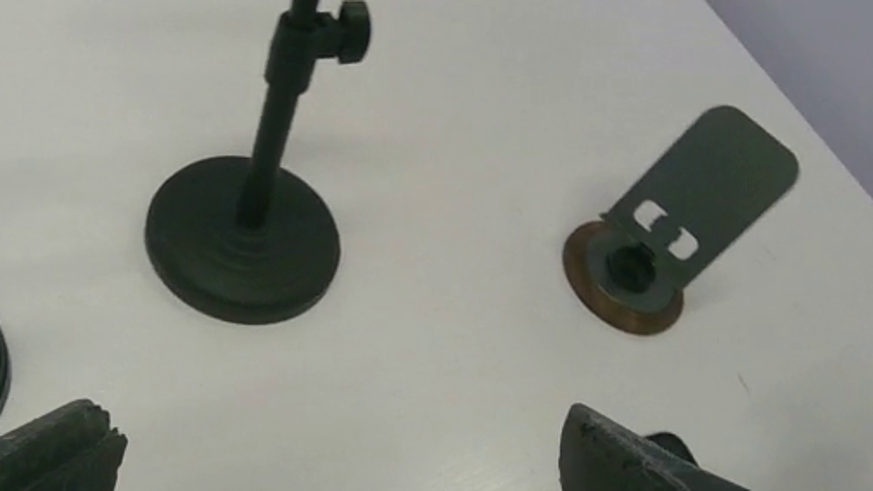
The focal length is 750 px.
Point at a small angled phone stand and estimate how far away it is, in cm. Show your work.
Location: (671, 220)
Edges: (591, 309), (768, 132)
Size in pixels = √((768 − 591)² + (309 − 132)²) = 250 px
True size ≈ 14.7 cm
Distance = focal length × true size / size in pixels = 750 × 14.7 / 250 = 44.1 cm
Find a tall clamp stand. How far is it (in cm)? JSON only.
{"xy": [246, 227], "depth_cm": 42.2}
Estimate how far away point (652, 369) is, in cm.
49.3
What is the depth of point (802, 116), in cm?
76.7
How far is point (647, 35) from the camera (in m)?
0.717
